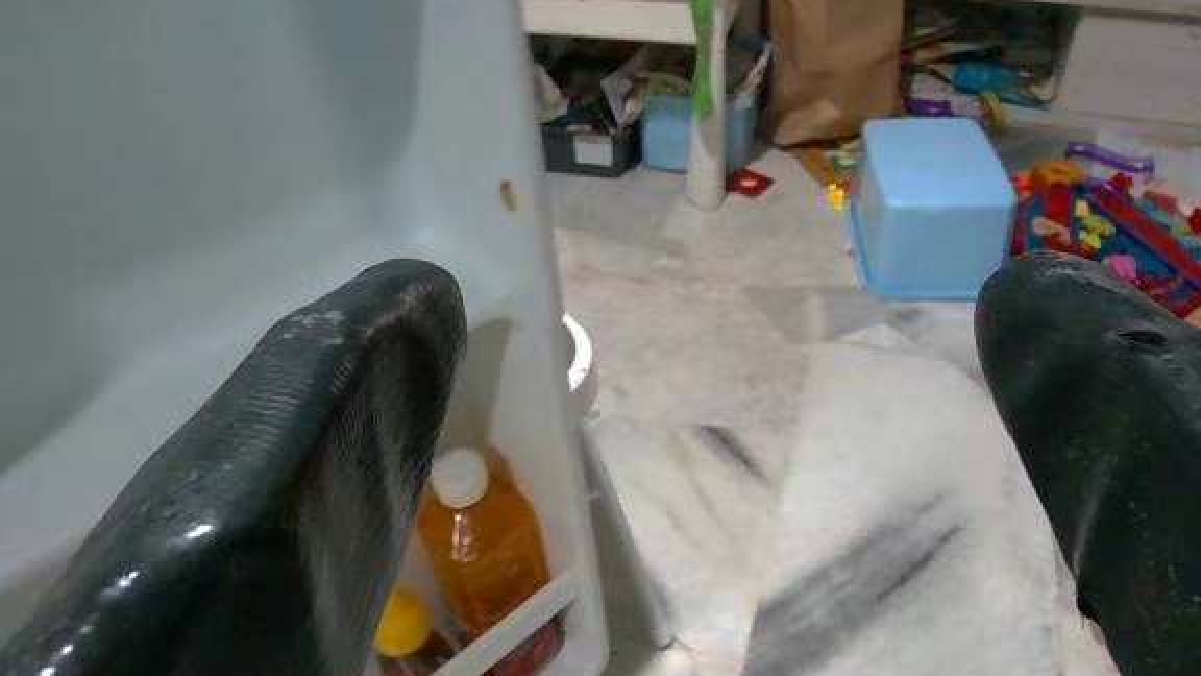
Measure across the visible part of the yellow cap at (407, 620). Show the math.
Actual size ≈ 3.6 cm
Opposite edges: (396, 655), (415, 596)
Size in pixels = √((415 − 396)² + (655 − 596)²) = 62 px
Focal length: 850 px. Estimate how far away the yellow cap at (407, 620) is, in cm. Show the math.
Depth = focal length × actual size ÷ size in pixels = 850 × 3.6 ÷ 62 = 49.4 cm
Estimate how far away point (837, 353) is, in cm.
122.4
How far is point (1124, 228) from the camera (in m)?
1.385
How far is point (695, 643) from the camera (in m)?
0.890
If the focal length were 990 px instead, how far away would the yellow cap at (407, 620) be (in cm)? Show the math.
Depth = focal length × actual size ÷ size in pixels = 990 × 3.6 ÷ 62 = 57.5 cm
